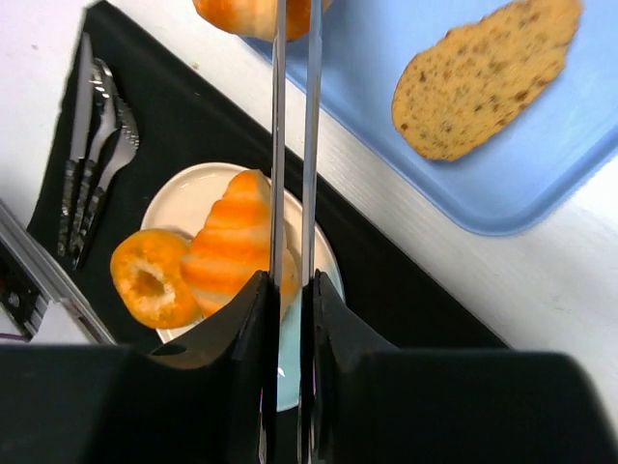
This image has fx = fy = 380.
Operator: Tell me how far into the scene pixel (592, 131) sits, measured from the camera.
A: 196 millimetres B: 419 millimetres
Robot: A
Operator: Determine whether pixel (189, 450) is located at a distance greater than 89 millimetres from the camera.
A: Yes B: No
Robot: B
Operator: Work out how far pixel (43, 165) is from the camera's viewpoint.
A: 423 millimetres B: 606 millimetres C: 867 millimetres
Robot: A
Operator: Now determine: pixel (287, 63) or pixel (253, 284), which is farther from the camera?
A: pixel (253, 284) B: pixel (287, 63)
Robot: B
